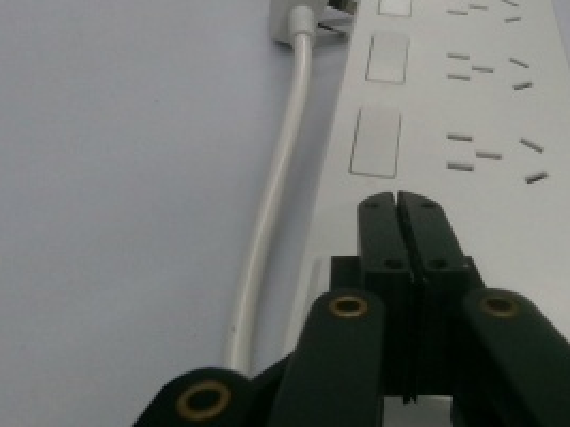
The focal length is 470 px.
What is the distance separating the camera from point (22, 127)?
0.639ft

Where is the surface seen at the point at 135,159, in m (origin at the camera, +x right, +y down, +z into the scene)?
(-0.055, -0.020, 0.181)

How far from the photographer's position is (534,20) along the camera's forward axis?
0.594 ft

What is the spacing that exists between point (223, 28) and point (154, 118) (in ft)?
0.219

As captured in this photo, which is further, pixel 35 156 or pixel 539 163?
pixel 35 156

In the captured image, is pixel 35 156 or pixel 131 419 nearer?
pixel 131 419

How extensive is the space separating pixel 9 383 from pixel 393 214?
11.3 cm

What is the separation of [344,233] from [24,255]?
0.104 meters

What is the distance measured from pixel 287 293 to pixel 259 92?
95 mm

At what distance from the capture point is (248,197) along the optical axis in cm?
16.6

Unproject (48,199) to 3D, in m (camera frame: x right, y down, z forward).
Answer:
(-0.081, -0.005, 0.172)

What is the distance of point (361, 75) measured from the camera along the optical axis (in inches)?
6.45

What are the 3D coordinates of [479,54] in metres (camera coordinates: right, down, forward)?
(0.075, -0.061, 0.169)

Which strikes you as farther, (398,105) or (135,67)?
(135,67)

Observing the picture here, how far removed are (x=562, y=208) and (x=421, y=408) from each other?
7.8 centimetres

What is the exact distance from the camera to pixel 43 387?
0.133 meters

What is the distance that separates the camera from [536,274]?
113mm

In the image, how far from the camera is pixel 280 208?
163mm

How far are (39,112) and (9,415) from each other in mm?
119

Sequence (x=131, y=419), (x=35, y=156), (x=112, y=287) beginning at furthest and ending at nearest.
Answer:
1. (x=35, y=156)
2. (x=112, y=287)
3. (x=131, y=419)

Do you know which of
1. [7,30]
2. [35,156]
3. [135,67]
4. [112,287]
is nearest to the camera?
[112,287]

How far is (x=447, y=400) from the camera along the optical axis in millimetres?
83

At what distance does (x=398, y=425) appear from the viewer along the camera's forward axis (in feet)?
0.301
